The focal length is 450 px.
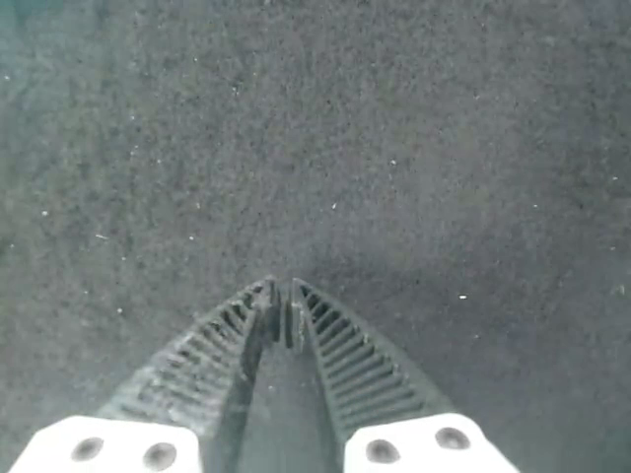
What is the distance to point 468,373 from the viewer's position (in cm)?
14.4

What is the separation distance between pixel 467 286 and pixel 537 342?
2.9 centimetres

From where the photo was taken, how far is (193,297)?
141mm

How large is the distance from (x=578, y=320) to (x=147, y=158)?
144 mm

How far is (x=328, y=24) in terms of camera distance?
138mm

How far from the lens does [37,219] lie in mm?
141

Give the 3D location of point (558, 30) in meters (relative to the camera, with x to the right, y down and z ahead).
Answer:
(0.076, -0.062, 0.138)

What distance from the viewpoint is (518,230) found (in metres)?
0.141

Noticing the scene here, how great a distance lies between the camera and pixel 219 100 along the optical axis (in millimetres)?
138

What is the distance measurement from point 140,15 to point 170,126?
0.036 metres

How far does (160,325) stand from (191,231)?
0.031 metres

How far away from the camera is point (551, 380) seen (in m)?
0.141

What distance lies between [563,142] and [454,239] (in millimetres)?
45

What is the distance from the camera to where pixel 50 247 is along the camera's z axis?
0.141 metres

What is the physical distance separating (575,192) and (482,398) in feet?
0.233

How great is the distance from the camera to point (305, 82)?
0.138 m

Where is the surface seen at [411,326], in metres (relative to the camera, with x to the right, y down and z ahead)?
(0.032, 0.030, 0.142)

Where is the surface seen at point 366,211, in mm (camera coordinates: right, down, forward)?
(18, -6, 140)
